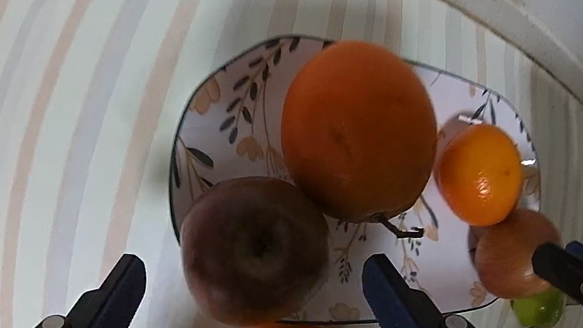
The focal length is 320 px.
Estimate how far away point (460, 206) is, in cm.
16.2
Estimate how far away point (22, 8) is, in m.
0.179
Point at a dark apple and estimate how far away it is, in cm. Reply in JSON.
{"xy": [254, 251], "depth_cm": 10.8}
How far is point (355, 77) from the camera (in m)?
0.117
